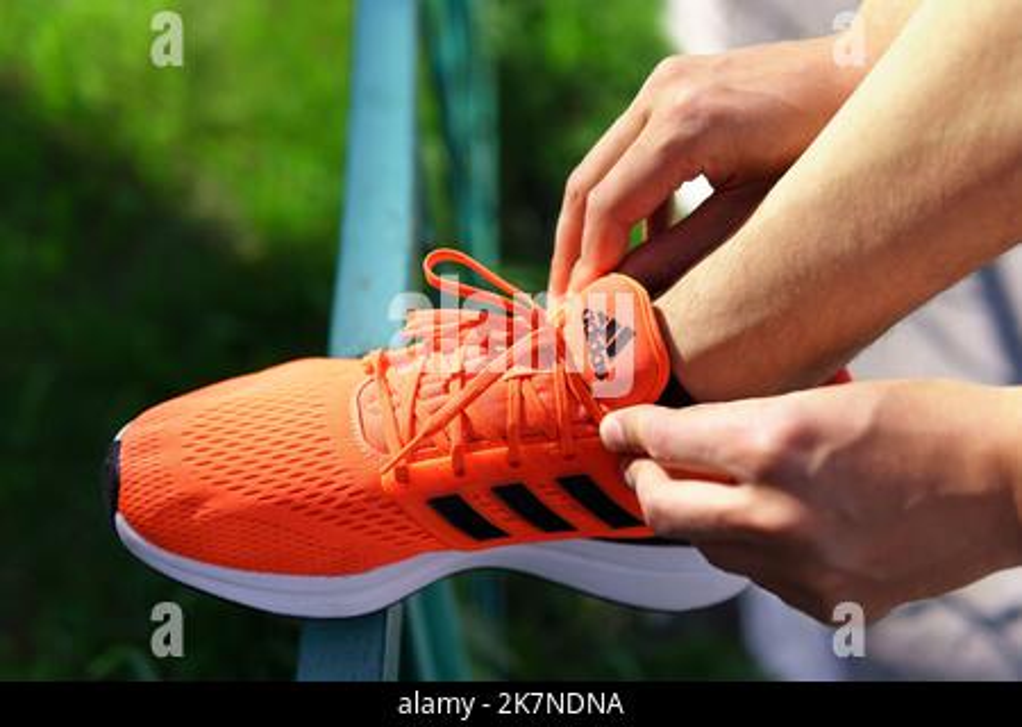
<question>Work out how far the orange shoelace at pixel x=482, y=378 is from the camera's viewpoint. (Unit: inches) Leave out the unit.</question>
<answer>38.9</answer>
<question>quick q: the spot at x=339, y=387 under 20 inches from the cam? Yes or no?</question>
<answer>No.</answer>
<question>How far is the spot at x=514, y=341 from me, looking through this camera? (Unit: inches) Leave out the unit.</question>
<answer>39.6</answer>
